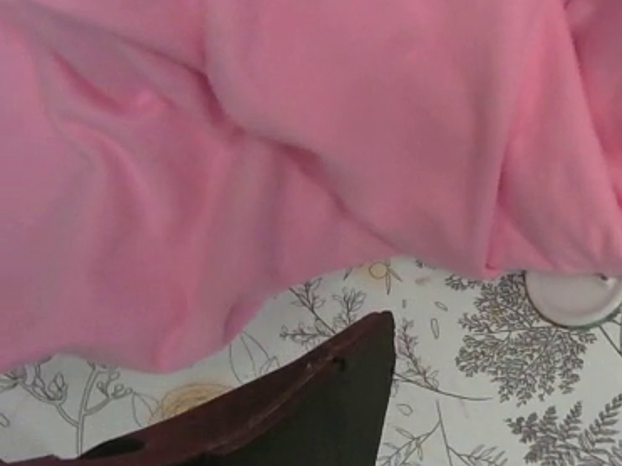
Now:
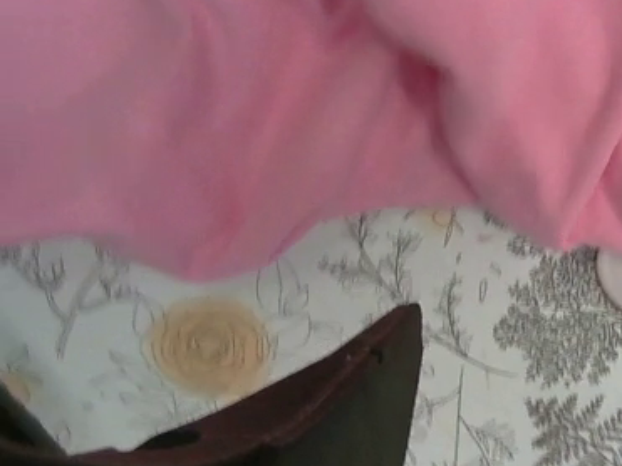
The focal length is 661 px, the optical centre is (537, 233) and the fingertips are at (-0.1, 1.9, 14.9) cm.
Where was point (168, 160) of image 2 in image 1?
[116, 274]
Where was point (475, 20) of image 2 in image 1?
[331, 102]
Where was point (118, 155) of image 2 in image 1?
[75, 278]
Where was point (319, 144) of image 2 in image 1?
[240, 233]
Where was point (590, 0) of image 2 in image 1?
[440, 55]
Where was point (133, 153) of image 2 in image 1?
[86, 274]
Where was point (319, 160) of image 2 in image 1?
[241, 244]
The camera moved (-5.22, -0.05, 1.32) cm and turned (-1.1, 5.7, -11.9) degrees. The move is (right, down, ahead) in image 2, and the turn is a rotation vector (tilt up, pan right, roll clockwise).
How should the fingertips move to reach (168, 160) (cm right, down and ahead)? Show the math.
Same point in image 1: (116, 274)
Lens distortion: small
With the camera's turn undone = (116, 274) rotated by (1.1, -5.7, 11.9) degrees = (19, 163)
Shift in x = 19 - 168 = -149 px
Pixels from centre = 19 - 537 = -518 px
Depth = (focal length × move right - pixels from centre × move ahead) / shift = (661 × (-5.22) - (-518) × 1.32) / (-149) = (-3450.42 - (-683.76)) / (-149) = -2766.66 / (-149) = 18.6 cm
Right of the camera = (x - centre x) × depth / focal length = (168 - 537) × 18.6 / 661 = -10.4 cm
Down from the camera = (y - centre y) × depth / focal length = (160 - 233) × 18.6 / 661 = -2.1 cm
From the fingertips = (right, down, depth) - fingertips = (-10.4, -2.1, 18.6) - (-0.1, 1.9, 14.9) = (-10.3, -4.0, 3.7) cm
Is that point where the fingertips would close? no
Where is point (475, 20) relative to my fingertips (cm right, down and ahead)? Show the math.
Same point in image 1: (331, 102)
Lens distortion: small
With the camera's turn undone = (331, 102) rotated by (1.1, -5.7, 11.9) degrees = (290, 36)
Shift in x = 290 - 475 = -185 px
Pixels from centre = 290 - 537 = -247 px
Depth = (focal length × move right - pixels from centre × move ahead) / shift = (661 × (-5.22) - (-247) × 1.32) / (-185) = (-3450.42 - (-326.04)) / (-185) = -3124.38 / (-185) = 16.9 cm
Right of the camera = (x - centre x) × depth / focal length = (475 - 537) × 16.9 / 661 = -1.6 cm
Down from the camera = (y - centre y) × depth / focal length = (20 - 233) × 16.9 / 661 = -5.4 cm
From the fingertips = (right, down, depth) - fingertips = (-1.6, -5.4, 16.9) - (-0.1, 1.9, 14.9) = (-1.5, -7.3, 2.0) cm
Is that point where the fingertips would close? no
